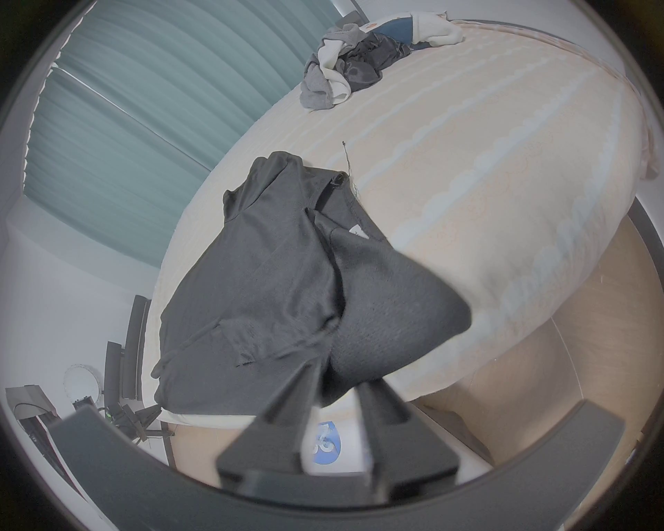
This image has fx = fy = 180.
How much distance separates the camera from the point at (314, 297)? 5.7 in
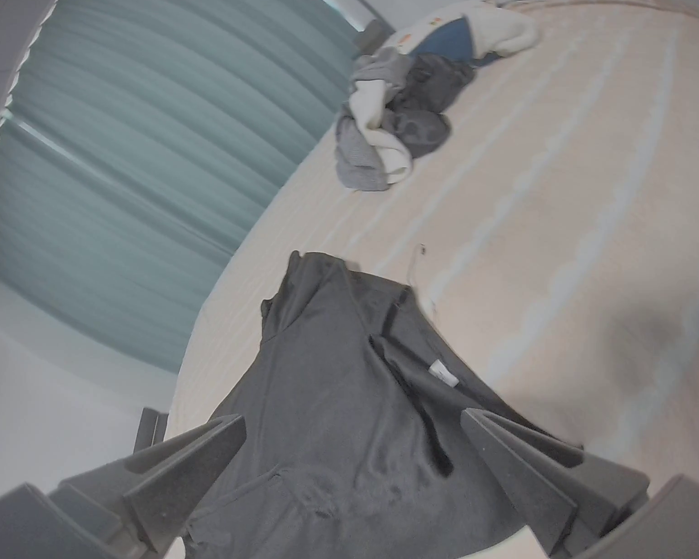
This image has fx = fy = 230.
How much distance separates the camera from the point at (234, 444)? 3.0 in
